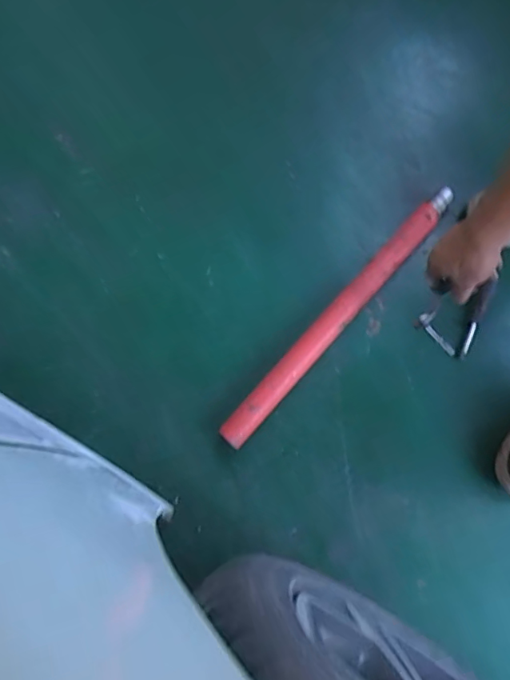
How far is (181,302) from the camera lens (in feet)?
3.003

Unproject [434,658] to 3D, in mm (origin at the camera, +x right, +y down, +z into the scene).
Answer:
(236, 417, 680)

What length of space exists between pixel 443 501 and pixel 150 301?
58.0cm

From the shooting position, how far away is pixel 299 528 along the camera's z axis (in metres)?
0.782

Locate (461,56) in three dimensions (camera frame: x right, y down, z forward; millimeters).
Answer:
(399, -547, 1000)

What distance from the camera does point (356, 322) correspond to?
0.841m

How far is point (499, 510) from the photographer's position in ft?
2.595

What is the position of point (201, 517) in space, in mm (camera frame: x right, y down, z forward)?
(-82, 269, 787)

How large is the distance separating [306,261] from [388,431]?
361 millimetres

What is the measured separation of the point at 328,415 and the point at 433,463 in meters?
0.179

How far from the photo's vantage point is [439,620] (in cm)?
72.3

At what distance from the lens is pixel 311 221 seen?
0.969 metres

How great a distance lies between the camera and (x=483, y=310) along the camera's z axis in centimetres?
84.4

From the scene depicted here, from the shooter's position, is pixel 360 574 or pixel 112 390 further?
pixel 112 390

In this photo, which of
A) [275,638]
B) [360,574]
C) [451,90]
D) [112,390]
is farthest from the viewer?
[451,90]

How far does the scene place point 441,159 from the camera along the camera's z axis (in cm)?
97.9

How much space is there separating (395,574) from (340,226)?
1.974 feet

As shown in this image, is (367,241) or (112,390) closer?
(112,390)

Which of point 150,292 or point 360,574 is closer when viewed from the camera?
point 360,574

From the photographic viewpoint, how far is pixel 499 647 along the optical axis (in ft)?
2.377

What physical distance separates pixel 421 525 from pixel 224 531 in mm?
298

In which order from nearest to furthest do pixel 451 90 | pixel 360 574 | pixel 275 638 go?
1. pixel 275 638
2. pixel 360 574
3. pixel 451 90

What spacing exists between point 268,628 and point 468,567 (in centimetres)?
52.6
